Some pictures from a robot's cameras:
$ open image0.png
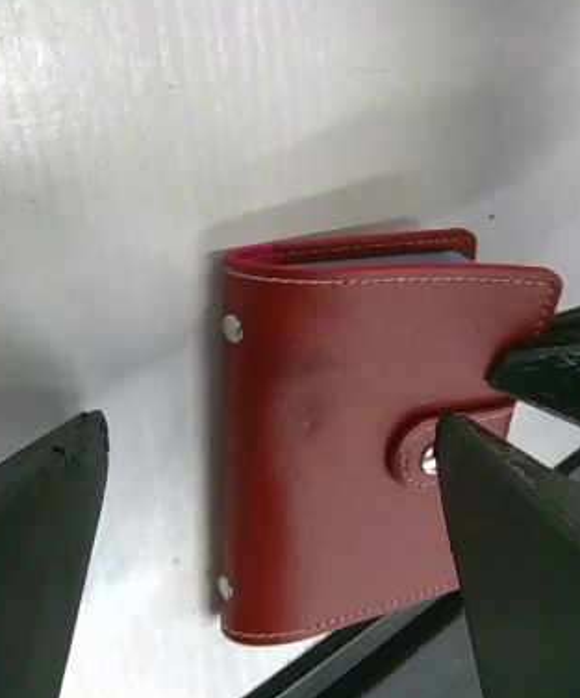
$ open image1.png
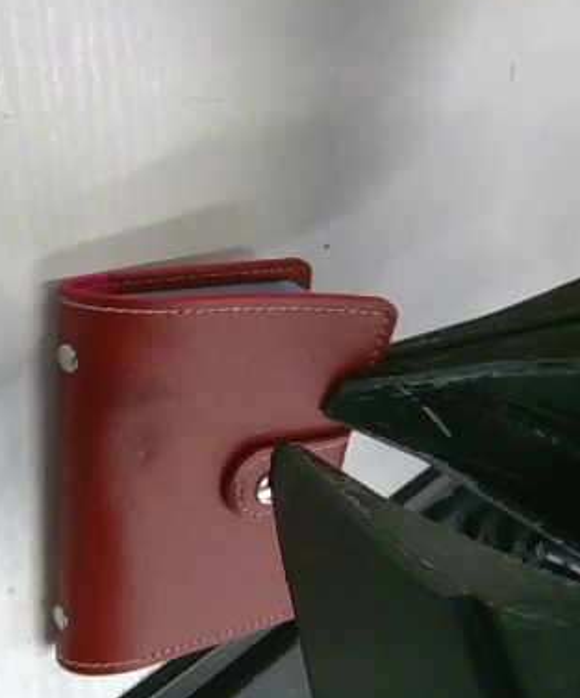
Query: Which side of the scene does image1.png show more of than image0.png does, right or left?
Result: right
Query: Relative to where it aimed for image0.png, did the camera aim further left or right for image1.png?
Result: right
